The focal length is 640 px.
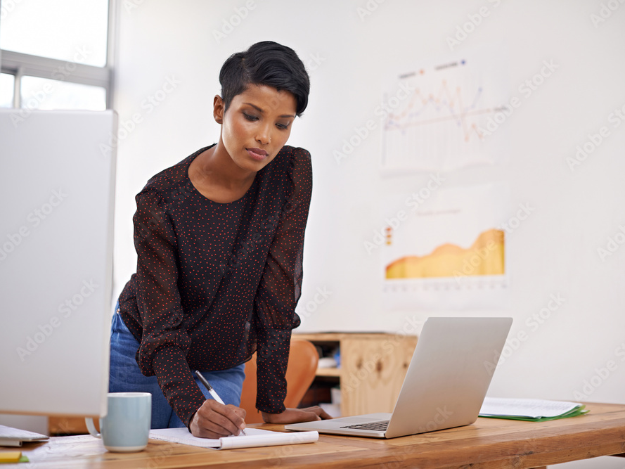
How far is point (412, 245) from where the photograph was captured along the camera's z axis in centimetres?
289

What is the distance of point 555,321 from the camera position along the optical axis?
239cm

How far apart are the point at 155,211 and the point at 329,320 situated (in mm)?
2193

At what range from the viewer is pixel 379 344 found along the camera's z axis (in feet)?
8.97

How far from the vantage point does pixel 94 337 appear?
27.9 inches

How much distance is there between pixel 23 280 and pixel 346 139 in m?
2.63

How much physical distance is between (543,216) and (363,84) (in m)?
1.19

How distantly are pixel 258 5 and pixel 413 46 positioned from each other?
3.93 feet

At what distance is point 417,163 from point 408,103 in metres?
0.29

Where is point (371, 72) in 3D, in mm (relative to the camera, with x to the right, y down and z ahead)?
(290, -794, 3151)

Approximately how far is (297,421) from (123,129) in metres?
3.58

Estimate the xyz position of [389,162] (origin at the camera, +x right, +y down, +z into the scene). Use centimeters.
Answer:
(36, -34, 302)

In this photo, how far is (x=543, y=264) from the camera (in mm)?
2442

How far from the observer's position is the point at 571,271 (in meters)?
2.35

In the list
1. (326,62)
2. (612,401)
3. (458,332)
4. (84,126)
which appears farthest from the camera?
(326,62)

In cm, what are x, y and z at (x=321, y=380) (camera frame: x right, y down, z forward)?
(4, 68, 302)

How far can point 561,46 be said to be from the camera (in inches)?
96.6

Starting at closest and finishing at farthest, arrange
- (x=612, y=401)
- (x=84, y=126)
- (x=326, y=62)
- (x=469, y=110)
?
(x=84, y=126), (x=612, y=401), (x=469, y=110), (x=326, y=62)

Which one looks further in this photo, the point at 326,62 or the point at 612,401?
the point at 326,62

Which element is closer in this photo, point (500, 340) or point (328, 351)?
point (500, 340)

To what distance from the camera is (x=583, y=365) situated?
229 centimetres

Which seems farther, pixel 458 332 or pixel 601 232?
pixel 601 232

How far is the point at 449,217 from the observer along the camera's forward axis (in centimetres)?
276
